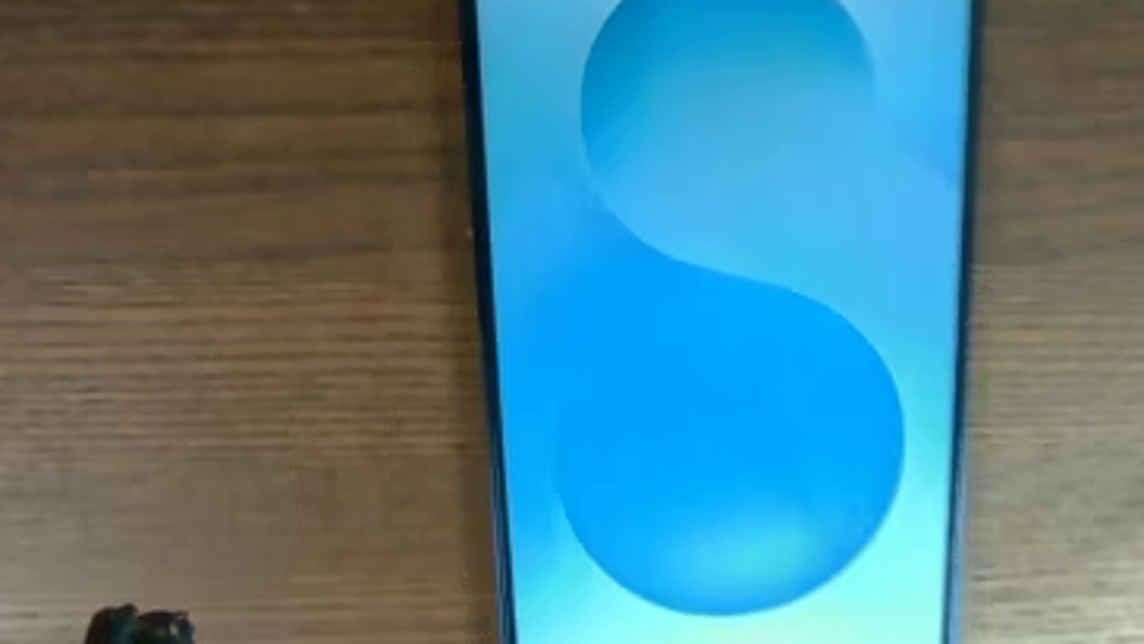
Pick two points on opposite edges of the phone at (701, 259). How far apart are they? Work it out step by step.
Physical size: about 7.5 cm
Opposite edges: (479, 259), (966, 259)
Size in pixels = 966 - 479 = 487 px
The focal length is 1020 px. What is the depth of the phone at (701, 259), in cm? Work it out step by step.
Depth = focal length * physical size / size in pixels = 1020 * 7.5 / 487 = 15.7 cm
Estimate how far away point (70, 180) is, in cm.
14.6
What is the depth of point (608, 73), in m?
0.146
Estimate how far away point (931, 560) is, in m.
0.172
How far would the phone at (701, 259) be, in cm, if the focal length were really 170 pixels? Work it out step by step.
Depth = focal length * physical size / size in pixels = 170 * 7.5 / 487 = 2.6 cm
